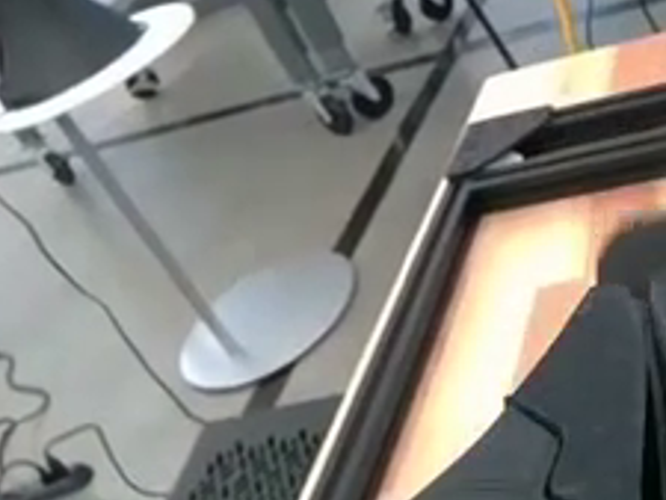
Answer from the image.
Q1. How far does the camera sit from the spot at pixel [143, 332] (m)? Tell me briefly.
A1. Maybe 2.28 metres.

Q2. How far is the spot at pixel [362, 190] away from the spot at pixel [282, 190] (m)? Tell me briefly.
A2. Straight line: 0.29 metres.

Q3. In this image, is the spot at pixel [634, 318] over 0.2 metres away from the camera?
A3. No.

